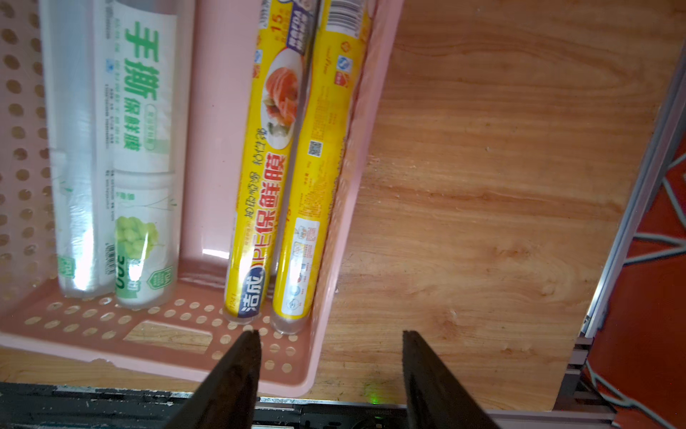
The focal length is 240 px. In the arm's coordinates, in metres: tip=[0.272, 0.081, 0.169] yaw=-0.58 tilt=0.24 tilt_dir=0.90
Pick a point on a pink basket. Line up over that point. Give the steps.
Pink basket: pixel (84, 329)
Spot straight below the gripper: (336, 261)
Gap right in the picture ≈ -0.206 m
Gap up in the picture ≈ -0.063 m
Picture right, in the arm's axes = (cos(yaw), sin(yaw)) = (cos(-0.58), sin(-0.58)) = (0.836, -0.548)
Picture up, in the arm's axes = (-sin(yaw), cos(yaw)) = (0.548, 0.836)
Move = gap right * picture right + gap up * picture up = -0.206 * (0.836, -0.548) + (-0.063) * (0.548, 0.836) = (-0.207, 0.060) m
Goal = tip + move = (0.272, 0.081) + (-0.207, 0.060) = (0.065, 0.141) m
Distance to move = sqrt((-0.207)^2 + 0.060^2) = 0.216 m
Lined up before the move (within 0.02 m)? 0.216 >= 0.02, so no
